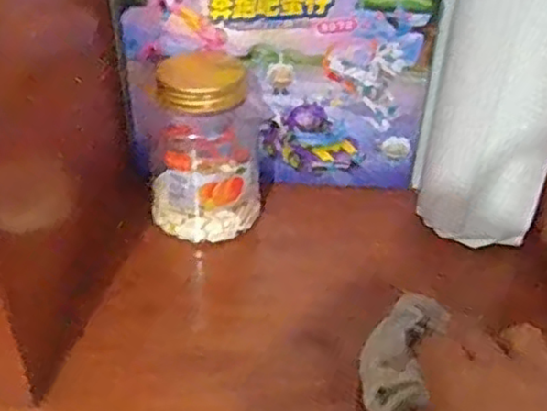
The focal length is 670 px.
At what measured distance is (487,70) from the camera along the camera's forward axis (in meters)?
0.434

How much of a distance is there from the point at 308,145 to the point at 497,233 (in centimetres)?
16.1

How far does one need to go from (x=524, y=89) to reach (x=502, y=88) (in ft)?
0.044

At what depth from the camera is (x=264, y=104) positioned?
0.528m

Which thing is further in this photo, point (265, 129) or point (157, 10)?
point (265, 129)

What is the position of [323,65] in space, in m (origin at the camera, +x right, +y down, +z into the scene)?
(0.037, -0.104, 0.506)

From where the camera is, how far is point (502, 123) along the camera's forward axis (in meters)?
0.448

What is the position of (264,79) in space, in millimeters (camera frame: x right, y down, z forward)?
(-8, -97, 517)

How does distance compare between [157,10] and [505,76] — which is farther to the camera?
[157,10]

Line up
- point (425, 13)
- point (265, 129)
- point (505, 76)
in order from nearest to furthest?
point (505, 76) < point (425, 13) < point (265, 129)

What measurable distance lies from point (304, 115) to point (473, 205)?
5.72 inches

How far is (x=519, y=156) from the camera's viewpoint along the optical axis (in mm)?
466

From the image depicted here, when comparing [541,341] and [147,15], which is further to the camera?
[147,15]

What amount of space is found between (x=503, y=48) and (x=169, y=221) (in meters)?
0.259

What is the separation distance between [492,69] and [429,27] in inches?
2.90

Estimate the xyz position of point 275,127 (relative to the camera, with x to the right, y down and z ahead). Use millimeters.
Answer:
(1, -63, 537)

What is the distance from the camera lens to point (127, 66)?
51.4 cm

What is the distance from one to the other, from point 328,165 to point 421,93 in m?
0.094

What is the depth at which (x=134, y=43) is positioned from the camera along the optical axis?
1.669ft

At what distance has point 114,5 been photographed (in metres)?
0.492

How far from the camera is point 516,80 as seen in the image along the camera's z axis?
432mm

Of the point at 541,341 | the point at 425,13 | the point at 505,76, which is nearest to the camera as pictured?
the point at 541,341

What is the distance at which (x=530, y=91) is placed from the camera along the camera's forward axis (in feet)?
1.432
